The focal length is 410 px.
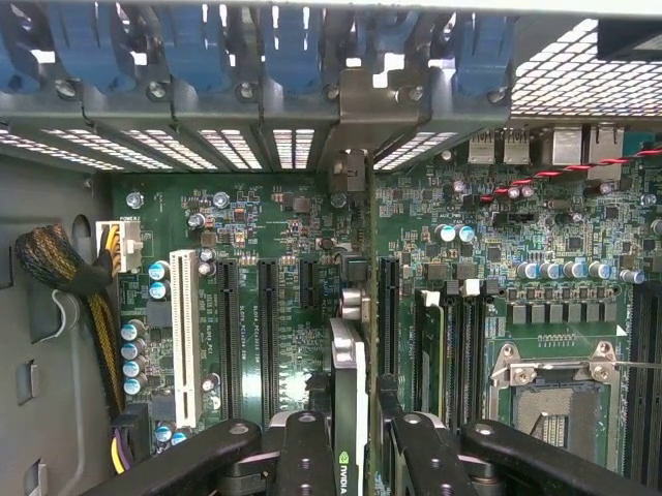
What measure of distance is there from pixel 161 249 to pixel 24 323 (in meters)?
0.069

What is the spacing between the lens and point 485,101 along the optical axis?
3.98 inches

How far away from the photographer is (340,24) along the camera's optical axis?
0.299 ft

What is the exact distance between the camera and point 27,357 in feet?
0.480

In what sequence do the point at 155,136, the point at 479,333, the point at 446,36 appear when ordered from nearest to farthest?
the point at 446,36
the point at 155,136
the point at 479,333

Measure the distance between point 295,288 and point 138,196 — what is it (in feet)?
0.296

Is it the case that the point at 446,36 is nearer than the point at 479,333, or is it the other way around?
the point at 446,36

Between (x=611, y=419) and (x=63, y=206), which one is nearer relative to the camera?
(x=63, y=206)

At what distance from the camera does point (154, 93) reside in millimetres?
94

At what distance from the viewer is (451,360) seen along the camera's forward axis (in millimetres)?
219

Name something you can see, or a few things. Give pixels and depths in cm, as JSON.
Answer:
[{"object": "green motherboard", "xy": [280, 217], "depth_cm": 20.7}, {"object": "square silver processor socket", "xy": [553, 388], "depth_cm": 22.3}, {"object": "gpu", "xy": [351, 414], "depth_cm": 13.0}]

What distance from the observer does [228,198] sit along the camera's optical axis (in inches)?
8.03

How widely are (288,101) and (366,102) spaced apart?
1.9 cm

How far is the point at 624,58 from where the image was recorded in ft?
0.279

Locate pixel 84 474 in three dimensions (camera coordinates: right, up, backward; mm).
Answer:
(-111, -100, -181)

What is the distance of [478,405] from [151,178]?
0.208 meters

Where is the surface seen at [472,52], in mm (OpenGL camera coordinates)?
(31, 43, -87)

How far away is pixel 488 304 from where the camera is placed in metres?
0.218
